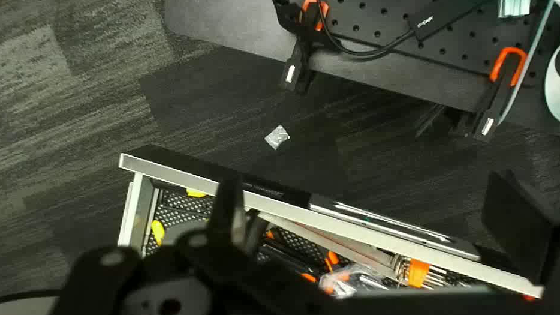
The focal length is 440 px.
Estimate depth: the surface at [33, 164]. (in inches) Roughly 59.7 inches.
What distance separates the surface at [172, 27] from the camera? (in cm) Roughly 56.9 centimeters.
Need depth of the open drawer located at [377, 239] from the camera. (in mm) Roughly 466 millimeters.
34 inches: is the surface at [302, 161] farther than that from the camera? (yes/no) Yes.
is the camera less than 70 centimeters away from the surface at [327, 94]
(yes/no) No.
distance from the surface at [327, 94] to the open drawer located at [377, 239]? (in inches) Roughly 33.1 inches.
